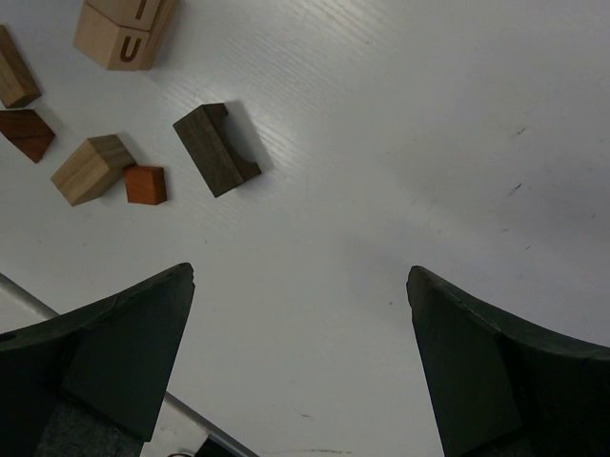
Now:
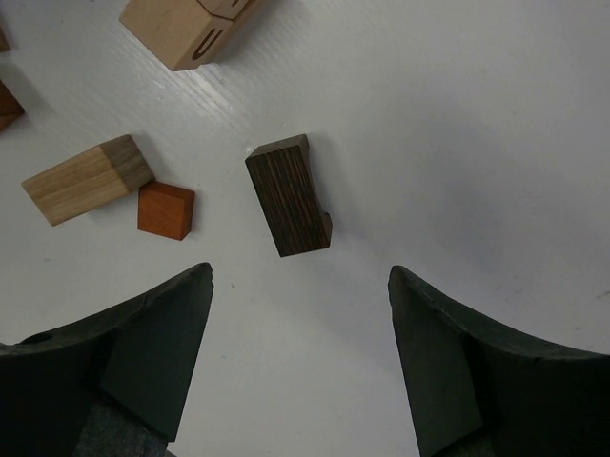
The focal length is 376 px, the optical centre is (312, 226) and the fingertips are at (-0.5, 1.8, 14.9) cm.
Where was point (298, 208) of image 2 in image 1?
[216, 153]
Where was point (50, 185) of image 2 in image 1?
[66, 174]
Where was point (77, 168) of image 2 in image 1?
[78, 158]
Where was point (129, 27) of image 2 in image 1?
[79, 48]
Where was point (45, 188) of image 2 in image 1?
[63, 177]
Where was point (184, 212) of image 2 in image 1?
[153, 181]
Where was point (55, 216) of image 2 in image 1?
[72, 198]
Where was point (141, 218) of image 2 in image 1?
[129, 193]
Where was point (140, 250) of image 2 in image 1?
[134, 220]
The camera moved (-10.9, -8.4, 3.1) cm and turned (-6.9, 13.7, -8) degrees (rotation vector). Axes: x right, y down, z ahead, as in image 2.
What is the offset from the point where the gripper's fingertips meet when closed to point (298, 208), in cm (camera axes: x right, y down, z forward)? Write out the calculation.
Match in image 1: (216, 153)
Lens distortion: small
With the camera's turn undone = (216, 153) rotated by (6.9, -13.7, 8) degrees = (123, 74)
Shift in x = 123 − 298 = -175 px
Pixels from centre = 123 − 312 = -189 px
Depth = (focal length × move right − pixels from centre × move ahead) ÷ shift = (376 × (-10.9) − (-189) × 3.1) ÷ (-175) = (-4098.4 − (-585.9)) ÷ (-175) = -3512.5 ÷ (-175) = 20.1 cm
Right of the camera = (x − centre x) × depth ÷ focal length = (298 − 312) × 20.1 ÷ 376 = -0.7 cm
Down from the camera = (y − centre y) × depth ÷ focal length = (208 − 226) × 20.1 ÷ 376 = -1.0 cm
From the fingertips = (right, down, depth) − fingertips = (-0.7, -1.0, 20.1) − (-0.5, 1.8, 14.9) = (-0.2, -2.8, 5.2) cm
Would the fingertips close on that exact spot? no
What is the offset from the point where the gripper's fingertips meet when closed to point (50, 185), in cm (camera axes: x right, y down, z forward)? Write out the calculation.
Match in image 1: (66, 174)
Lens distortion: small
With the camera's turn undone = (66, 174) rotated by (6.9, -13.7, 8) degrees = (-85, 59)
Shift in x = -85 − 50 = -135 px
Pixels from centre = -85 − 312 = -397 px
Depth = (focal length × move right − pixels from centre × move ahead) ÷ shift = (376 × (-10.9) − (-397) × 3.1) ÷ (-135) = (-4098.4 − (-1230.7)) ÷ (-135) = -2867.7 ÷ (-135) = 21.2 cm
Right of the camera ≈ -15.0 cm
Down from the camera ≈ -2.4 cm
From the fingertips = (right, down, depth) − fingertips = (-15.0, -2.4, 21.2) − (-0.5, 1.8, 14.9) = (-14.5, -4.2, 6.3) cm
Would the fingertips close on that exact spot? no
